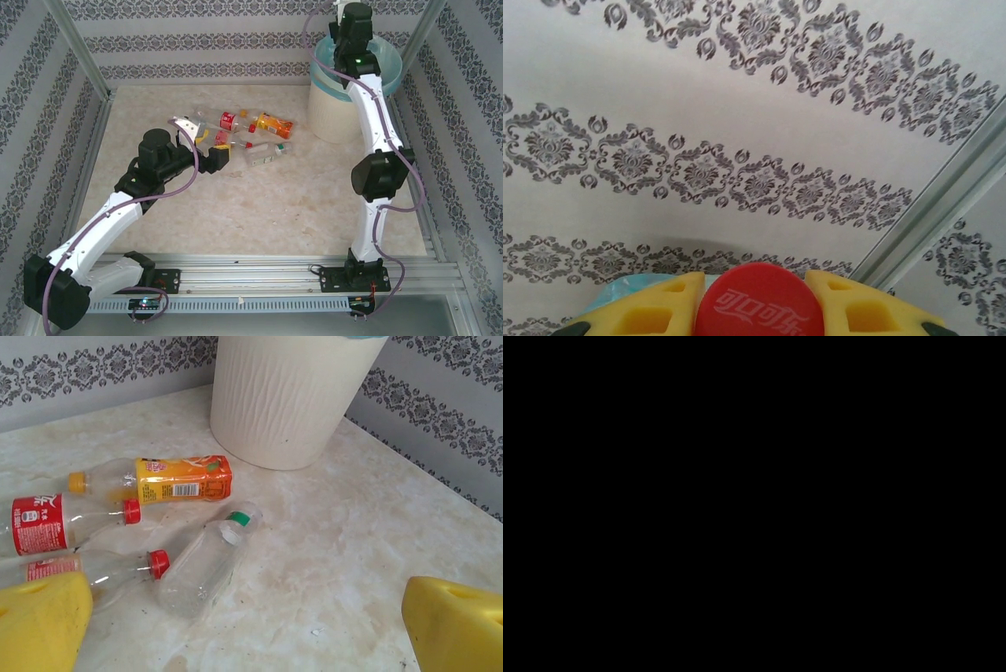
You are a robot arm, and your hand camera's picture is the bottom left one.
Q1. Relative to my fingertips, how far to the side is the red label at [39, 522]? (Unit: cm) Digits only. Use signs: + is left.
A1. 21.0

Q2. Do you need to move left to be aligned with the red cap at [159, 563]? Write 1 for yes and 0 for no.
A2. 1

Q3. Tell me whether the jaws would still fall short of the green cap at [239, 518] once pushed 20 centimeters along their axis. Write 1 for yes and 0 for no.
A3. 1

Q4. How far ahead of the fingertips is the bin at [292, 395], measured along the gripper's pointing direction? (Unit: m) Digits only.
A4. 0.403

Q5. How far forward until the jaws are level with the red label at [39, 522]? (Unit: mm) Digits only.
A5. 210

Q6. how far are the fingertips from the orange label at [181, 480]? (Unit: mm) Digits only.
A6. 350

